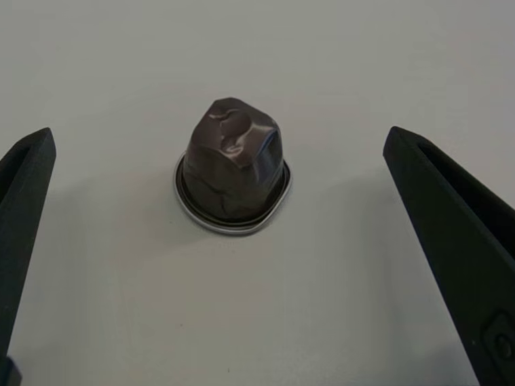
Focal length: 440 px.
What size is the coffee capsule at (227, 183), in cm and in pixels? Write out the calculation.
Actual span ≈ 3.9 cm
Edge pixels: (205, 226), (265, 113)
Apparent span = sqrt((265 - 205)^2 + (226 - 113)^2) = 128 px
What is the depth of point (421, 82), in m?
0.166
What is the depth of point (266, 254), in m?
0.130
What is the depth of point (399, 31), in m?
0.183
